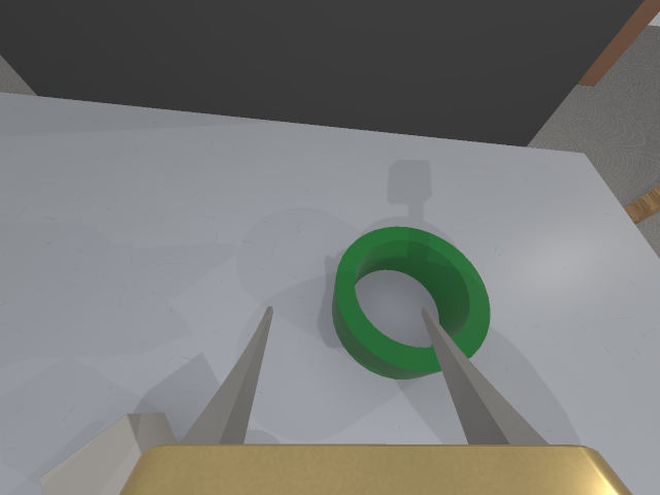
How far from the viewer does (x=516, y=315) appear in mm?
207

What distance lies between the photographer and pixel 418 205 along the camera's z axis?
27.0 centimetres

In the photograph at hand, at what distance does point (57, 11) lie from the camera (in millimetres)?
370

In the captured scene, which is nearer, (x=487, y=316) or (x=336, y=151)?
(x=487, y=316)

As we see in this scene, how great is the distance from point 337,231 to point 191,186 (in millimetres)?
171

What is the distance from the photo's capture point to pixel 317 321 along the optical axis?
198mm

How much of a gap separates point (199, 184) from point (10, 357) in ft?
0.644

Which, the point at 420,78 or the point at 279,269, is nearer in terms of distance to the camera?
the point at 279,269

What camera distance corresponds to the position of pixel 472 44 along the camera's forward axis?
1.141 feet

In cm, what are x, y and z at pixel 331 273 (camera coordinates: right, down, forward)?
(0.1, 2.4, 22.1)

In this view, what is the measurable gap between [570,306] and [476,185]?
15.2cm

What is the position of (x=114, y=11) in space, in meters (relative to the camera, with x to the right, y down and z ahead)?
(-0.316, -0.346, 0.362)

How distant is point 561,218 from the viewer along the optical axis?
0.269m

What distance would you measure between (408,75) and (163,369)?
481mm

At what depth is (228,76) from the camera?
0.419 meters

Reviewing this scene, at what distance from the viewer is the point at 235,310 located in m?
0.199

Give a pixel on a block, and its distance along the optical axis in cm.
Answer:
[108,457], 12.0 cm

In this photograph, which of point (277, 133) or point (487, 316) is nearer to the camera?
point (487, 316)
